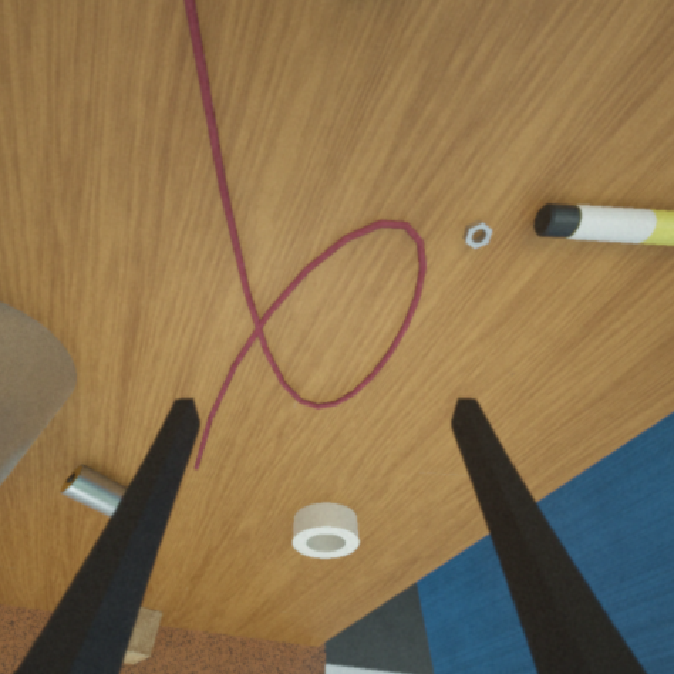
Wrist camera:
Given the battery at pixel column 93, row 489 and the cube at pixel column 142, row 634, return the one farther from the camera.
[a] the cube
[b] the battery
[a] the cube

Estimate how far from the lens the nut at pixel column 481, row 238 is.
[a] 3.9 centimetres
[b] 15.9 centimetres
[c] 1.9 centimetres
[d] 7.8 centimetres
[b] 15.9 centimetres

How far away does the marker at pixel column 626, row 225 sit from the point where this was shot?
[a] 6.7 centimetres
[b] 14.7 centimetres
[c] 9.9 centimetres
[b] 14.7 centimetres

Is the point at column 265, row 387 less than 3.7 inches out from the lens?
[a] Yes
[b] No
[b] No

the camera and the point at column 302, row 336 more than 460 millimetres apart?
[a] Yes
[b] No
[b] No

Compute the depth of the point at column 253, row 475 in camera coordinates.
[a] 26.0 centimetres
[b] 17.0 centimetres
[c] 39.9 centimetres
[a] 26.0 centimetres

